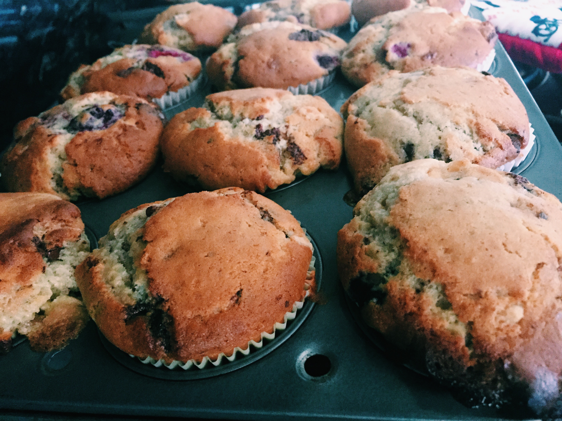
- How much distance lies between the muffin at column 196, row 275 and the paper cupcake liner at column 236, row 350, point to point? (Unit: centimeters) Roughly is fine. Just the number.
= 3
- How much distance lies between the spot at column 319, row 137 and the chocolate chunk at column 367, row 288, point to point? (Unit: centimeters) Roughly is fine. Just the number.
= 8
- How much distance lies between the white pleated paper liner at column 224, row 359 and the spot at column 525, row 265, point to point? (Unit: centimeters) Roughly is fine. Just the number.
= 10
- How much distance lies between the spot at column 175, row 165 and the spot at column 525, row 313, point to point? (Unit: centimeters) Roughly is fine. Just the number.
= 14
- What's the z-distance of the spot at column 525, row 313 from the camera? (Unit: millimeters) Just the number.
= 127
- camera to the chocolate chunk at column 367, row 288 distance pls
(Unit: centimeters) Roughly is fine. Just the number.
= 15
